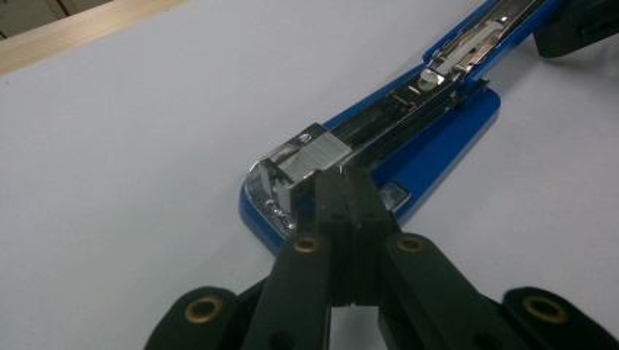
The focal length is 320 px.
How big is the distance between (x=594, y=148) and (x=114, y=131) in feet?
0.782

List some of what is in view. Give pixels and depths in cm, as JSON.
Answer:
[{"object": "blue stapler", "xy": [409, 137], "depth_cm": 12.6}]

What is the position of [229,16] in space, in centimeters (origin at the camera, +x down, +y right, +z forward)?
(-11.5, -5.8, 22.9)

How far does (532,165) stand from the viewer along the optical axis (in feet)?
0.474

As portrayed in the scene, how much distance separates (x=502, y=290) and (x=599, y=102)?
5.07 inches

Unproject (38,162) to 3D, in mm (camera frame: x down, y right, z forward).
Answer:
(-6, -133, 154)

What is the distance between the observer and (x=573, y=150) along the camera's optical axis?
14.9 centimetres

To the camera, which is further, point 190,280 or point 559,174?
point 559,174

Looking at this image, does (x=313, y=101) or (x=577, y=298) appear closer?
(x=577, y=298)

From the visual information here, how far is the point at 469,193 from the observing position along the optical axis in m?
0.137

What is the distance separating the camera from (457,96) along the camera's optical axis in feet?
0.460

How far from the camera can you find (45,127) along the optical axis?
16.8cm

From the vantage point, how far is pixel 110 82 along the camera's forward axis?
0.189 metres

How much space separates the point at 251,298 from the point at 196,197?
0.279ft

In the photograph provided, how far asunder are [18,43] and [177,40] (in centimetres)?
15.6

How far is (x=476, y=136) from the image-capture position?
14.7 centimetres

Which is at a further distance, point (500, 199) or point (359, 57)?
point (359, 57)

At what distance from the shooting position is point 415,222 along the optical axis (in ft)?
0.424
